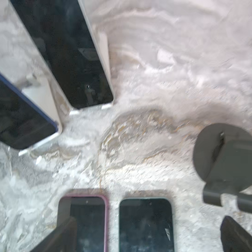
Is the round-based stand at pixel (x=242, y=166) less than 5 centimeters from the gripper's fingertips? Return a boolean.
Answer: False
